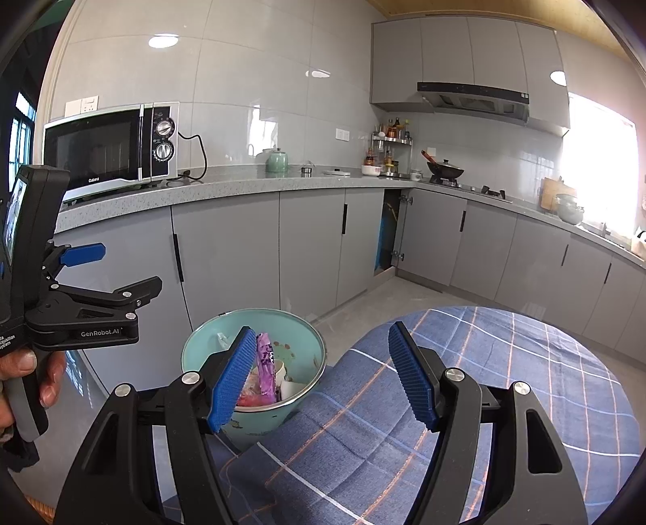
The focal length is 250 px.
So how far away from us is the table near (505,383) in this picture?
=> Approximately 25.8 centimetres.
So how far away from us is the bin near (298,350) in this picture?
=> Approximately 43.7 centimetres.
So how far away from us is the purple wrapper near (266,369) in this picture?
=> Approximately 40.0 centimetres.
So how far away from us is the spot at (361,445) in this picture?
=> Approximately 19.2 centimetres.
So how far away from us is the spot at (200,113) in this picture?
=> Approximately 100.0 centimetres.
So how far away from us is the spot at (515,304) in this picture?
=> Approximately 137.2 centimetres.
